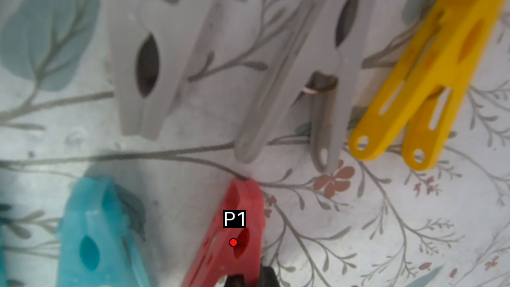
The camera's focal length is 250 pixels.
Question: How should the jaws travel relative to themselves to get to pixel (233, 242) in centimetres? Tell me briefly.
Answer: 0.6 cm left, 2.8 cm up and 0.8 cm back to reach pixel (233, 242).

